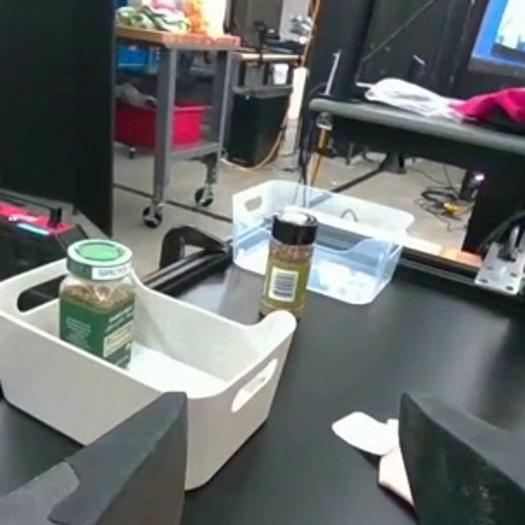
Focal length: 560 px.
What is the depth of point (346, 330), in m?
0.573
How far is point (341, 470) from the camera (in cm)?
38.9
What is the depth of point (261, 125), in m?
3.822
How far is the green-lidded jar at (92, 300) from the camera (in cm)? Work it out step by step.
Actual size ≈ 5.3 cm
Edges: (60, 297), (134, 305)
Apparent size = sqrt((134 - 60)^2 + (305 - 297)^2) = 74 px
Depth = focal length * actual size / apparent size = 560 * 5.3 / 74 = 40.1 cm
